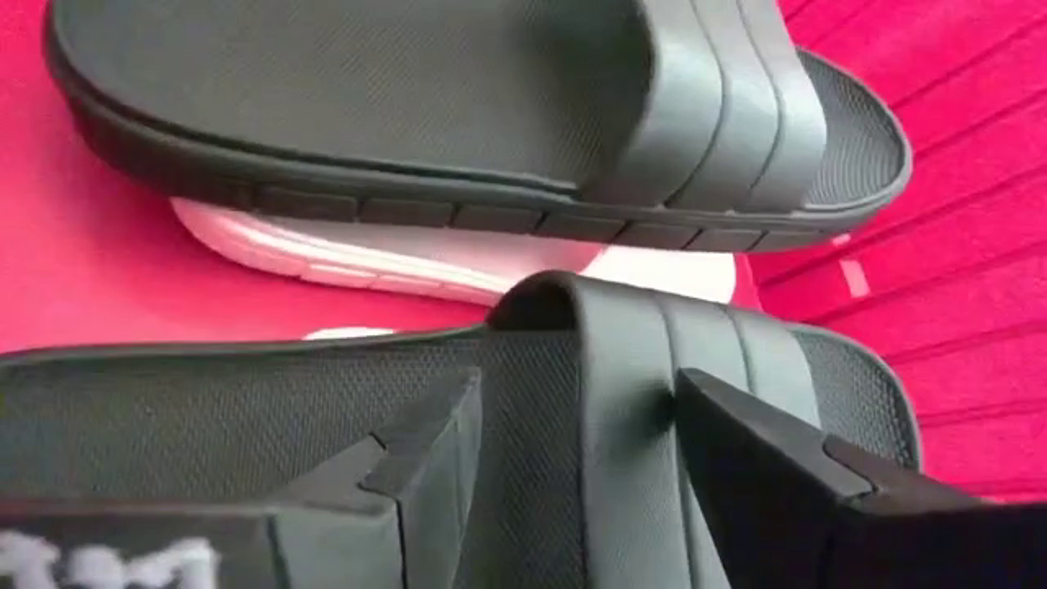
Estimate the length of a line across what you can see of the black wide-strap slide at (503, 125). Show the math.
Real size ≈ 25.7 cm
Edge pixels: (79, 125), (898, 125)
Size in pixels = 898 - 79 = 819 px
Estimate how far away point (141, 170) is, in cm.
12.9
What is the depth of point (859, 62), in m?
0.28
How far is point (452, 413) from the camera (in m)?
0.08
